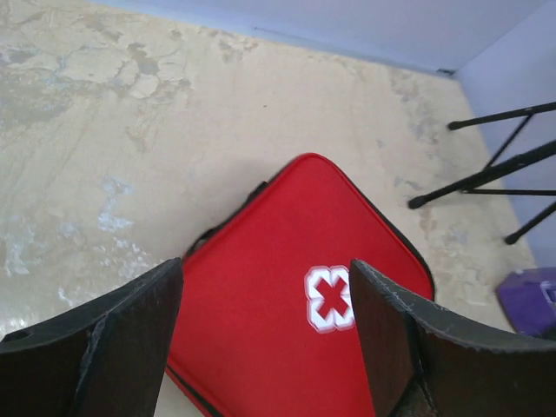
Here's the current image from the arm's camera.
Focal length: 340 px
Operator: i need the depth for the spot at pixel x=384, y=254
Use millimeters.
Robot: 349 mm
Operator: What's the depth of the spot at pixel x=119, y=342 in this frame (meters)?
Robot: 0.090 m
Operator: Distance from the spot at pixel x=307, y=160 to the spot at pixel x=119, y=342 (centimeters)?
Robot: 27.7 cm
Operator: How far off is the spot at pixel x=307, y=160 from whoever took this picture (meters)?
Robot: 0.343 m
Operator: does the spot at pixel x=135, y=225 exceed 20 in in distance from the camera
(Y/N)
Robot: N
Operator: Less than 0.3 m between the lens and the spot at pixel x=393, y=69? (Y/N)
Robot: N
